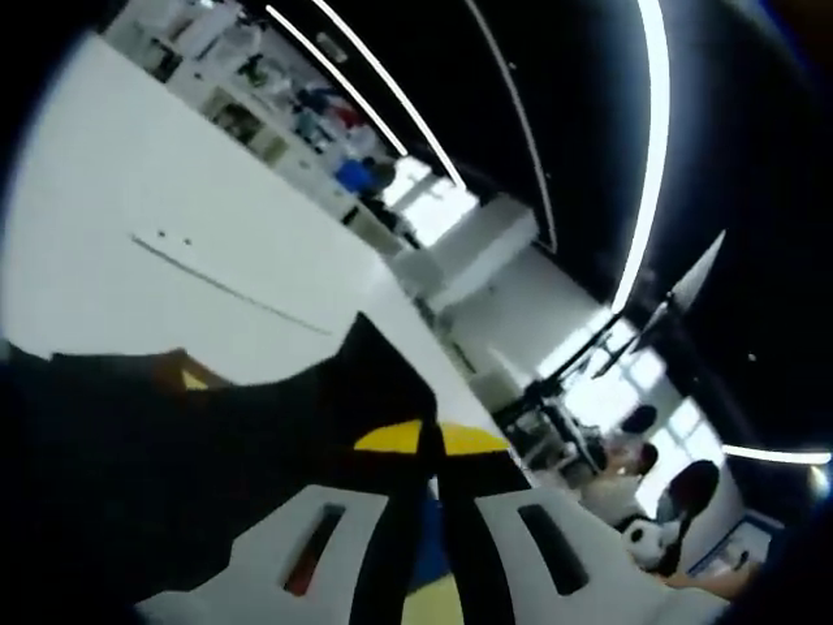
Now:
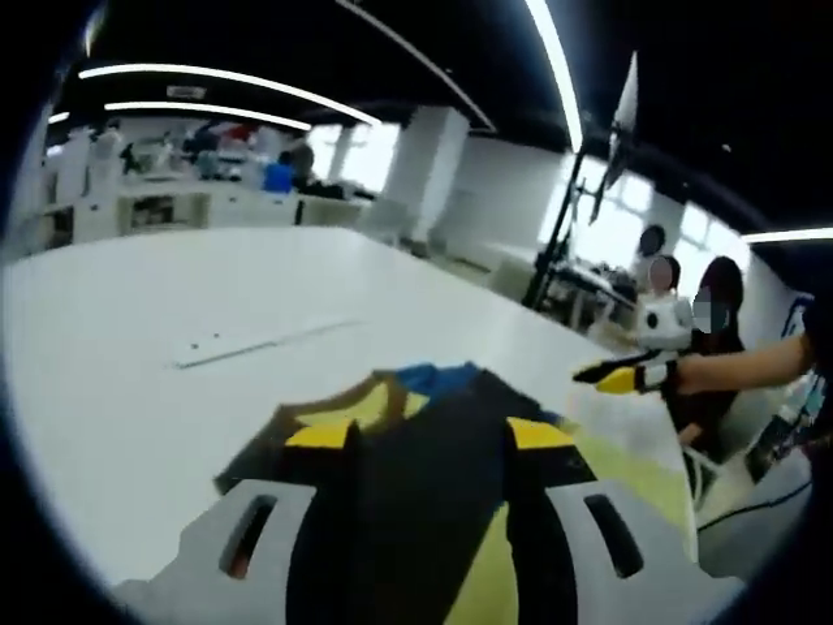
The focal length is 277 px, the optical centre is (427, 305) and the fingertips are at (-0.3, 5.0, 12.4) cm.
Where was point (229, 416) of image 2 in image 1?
[127, 317]
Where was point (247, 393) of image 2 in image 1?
[162, 313]
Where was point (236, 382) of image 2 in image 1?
[163, 294]
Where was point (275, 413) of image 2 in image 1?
[168, 353]
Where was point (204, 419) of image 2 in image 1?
[104, 299]
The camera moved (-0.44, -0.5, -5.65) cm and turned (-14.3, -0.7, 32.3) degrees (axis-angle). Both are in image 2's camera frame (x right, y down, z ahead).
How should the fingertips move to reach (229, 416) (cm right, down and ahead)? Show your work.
Match in image 1: (127, 317)
Lens distortion: too large to triangulate
Estimated depth ≈ 17.4 cm
Right of the camera ≈ -16.6 cm
Down from the camera ≈ 9.3 cm
From the fingertips = (right, down, depth) - fingertips = (-16.6, 9.3, 17.4) - (-0.3, 5.0, 12.4) = (-16.3, 4.3, 5.0) cm
Between the fingers? no
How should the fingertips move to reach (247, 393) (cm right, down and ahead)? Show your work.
Match in image 1: (162, 313)
Lens distortion: too large to triangulate
Estimated depth ≈ 20.5 cm
Right of the camera ≈ -16.5 cm
Down from the camera ≈ 8.1 cm
From the fingertips = (right, down, depth) - fingertips = (-16.5, 8.1, 20.5) - (-0.3, 5.0, 12.4) = (-16.2, 3.1, 8.1) cm
Between the fingers? no
